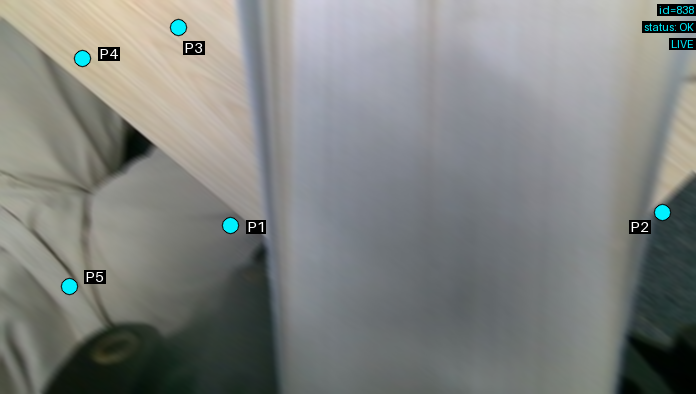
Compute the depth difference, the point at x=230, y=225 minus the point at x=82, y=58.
84 mm.
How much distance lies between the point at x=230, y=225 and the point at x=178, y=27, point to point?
202 mm.
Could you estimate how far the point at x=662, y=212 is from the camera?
934 mm.
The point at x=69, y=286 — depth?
389 mm.
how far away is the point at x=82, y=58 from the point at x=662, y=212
1244 mm.
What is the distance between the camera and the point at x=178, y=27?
305 mm.
